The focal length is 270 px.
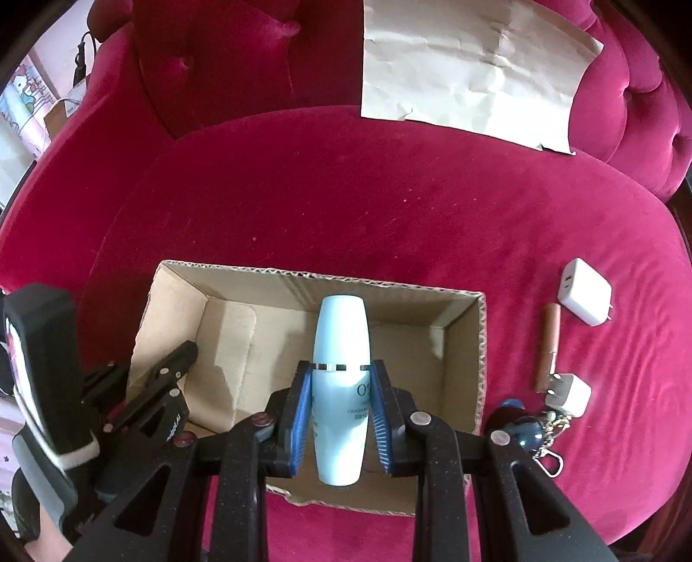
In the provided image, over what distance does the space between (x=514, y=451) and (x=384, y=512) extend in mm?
76

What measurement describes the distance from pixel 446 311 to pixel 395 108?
0.877 ft

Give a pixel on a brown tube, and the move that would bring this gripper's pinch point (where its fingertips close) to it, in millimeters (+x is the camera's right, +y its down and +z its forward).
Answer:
(548,345), offset (162, -1, 31)

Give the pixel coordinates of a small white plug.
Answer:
(568, 393)

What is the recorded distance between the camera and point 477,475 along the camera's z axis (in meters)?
0.06

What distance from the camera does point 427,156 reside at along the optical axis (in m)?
0.24

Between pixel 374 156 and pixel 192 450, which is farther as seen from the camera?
pixel 374 156

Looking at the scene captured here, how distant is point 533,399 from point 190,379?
285mm

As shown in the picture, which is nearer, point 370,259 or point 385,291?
point 385,291

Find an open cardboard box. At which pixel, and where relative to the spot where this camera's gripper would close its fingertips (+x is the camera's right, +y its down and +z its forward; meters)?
[480, 345], offset (0.067, -0.015, -0.013)

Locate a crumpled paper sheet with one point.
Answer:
[472, 65]

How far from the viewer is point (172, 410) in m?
0.12

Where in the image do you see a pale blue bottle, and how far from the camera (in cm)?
(339, 342), 10.8 cm

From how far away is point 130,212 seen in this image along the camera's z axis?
29.8cm

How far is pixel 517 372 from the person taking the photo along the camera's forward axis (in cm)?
17.0

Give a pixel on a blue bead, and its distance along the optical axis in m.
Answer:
(535,436), 0.122 m

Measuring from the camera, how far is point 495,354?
0.581 ft

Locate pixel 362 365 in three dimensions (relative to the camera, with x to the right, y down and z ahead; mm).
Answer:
(9, 27, 108)

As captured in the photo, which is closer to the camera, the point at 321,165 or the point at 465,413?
the point at 465,413

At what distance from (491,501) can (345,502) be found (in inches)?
3.28

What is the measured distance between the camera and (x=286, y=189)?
24.9 cm

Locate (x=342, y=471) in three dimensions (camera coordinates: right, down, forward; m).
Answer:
(0.001, 0.076, 0.102)

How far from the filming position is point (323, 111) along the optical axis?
0.29 m
